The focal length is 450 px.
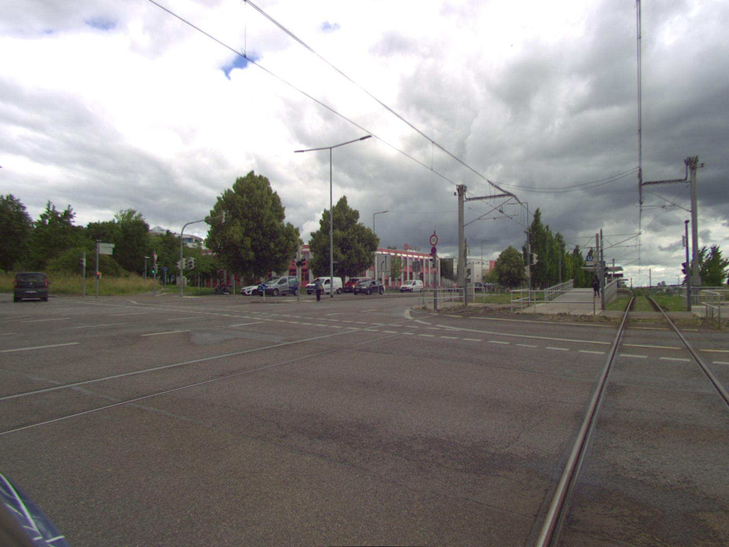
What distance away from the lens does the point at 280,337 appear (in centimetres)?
1518

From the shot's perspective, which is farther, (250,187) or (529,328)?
(250,187)

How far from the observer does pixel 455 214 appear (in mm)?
31830

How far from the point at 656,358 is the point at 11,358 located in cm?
1551

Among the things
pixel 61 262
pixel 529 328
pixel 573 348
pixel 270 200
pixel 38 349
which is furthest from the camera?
pixel 61 262

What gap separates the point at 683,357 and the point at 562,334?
4.99m

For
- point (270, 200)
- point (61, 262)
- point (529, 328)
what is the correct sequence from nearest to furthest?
point (529, 328) < point (270, 200) < point (61, 262)

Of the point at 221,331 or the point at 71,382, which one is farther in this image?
the point at 221,331

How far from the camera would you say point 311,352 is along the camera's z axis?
11738 millimetres

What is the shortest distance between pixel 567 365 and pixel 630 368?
1.15 m

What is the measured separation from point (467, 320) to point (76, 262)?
47332 millimetres

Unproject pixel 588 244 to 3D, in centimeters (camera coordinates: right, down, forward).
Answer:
(2673, -341, 5332)

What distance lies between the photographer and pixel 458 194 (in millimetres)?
31885

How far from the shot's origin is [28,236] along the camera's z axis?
195 ft

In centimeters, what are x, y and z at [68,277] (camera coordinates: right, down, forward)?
(-3208, 39, 5034)

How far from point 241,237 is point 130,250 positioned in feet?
92.4

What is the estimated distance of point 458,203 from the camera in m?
31.8

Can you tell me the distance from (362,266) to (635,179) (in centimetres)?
3975

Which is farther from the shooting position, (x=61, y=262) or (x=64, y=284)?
(x=61, y=262)

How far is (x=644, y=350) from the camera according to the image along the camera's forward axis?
433 inches

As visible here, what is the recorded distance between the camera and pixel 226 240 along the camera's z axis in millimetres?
46000

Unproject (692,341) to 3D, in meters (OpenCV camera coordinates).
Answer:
(9.22, 1.84, 12.51)

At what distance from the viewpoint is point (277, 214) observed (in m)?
51.6
